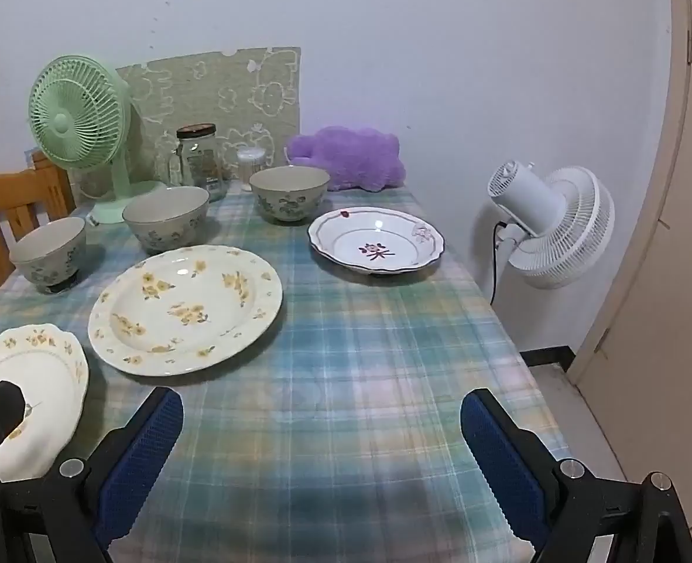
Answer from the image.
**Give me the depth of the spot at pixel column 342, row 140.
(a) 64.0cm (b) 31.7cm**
a

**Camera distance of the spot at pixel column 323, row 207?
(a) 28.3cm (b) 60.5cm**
b

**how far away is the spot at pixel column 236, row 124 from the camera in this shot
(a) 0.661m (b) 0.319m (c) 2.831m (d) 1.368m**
a

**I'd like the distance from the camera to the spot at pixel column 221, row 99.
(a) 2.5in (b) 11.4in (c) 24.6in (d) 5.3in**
c

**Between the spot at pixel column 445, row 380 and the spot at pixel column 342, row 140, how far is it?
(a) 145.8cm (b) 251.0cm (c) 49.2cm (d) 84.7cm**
c

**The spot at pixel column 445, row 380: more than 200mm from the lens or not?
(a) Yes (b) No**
a

